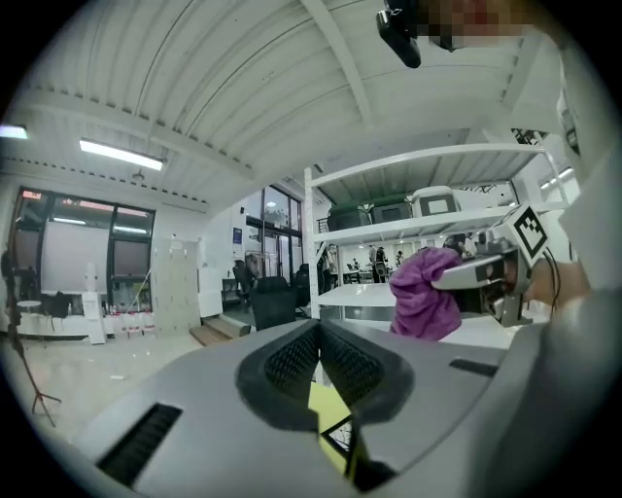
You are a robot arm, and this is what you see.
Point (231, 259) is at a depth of 12.0 ft.
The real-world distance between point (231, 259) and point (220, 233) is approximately 2.4 ft.
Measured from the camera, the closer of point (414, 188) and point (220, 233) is point (414, 188).
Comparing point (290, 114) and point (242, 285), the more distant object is point (242, 285).
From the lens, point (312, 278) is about 3.3 ft away.
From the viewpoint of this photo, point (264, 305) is 4.9 ft away.
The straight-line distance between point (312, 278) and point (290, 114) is 5.8 ft.
